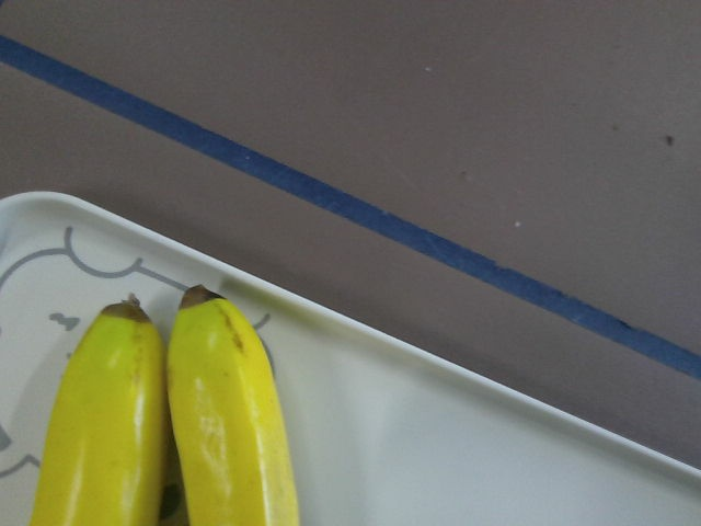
Given 50 cm, is the surface at <306, 20> nearer the camera than that?
A) Yes
B) No
A

Guess how far the surface at <52, 115> is from the lens.
A) 74.0 cm
B) 141.7 cm
C) 38.6 cm
D) 20.2 cm
D

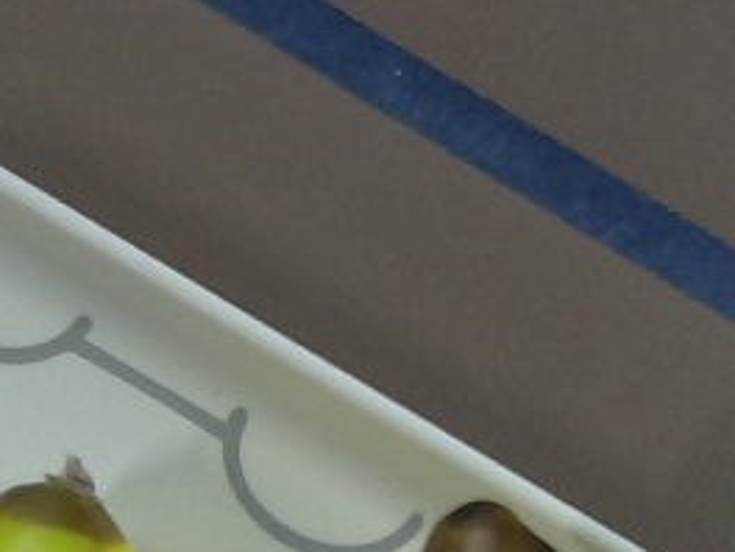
Given 7.4 cm, is the surface at <96, 241> nearer the camera than that?
A) Yes
B) No
B

Guess how far the surface at <563, 338> is from the lens.
A) 4.1 cm
B) 18.8 cm
C) 40.1 cm
D) 8.8 cm
B

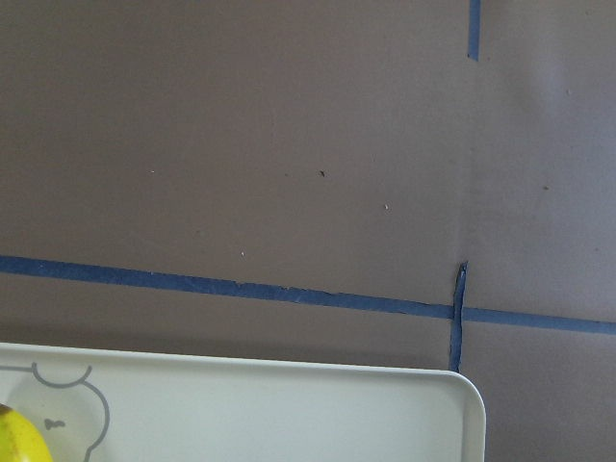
Given 20 cm, is the surface at <133, 150> nearer the camera than that?
A) Yes
B) No
B

Guess how far the surface at <88, 396> is from the lens.
A) 25.9 cm
B) 15.8 cm
C) 5.9 cm
D) 9.7 cm
A

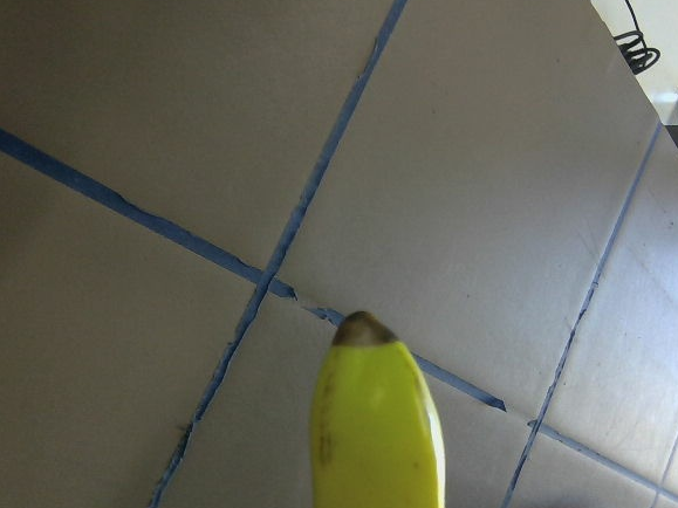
Given 35 cm, is the surface at <533, 479> nearer the camera than that?
A) No
B) Yes
A

Guess how far the surface at <94, 431> is from the lens.
A) 32.3 cm
B) 14.3 cm
C) 21.5 cm
D) 9.5 cm
A

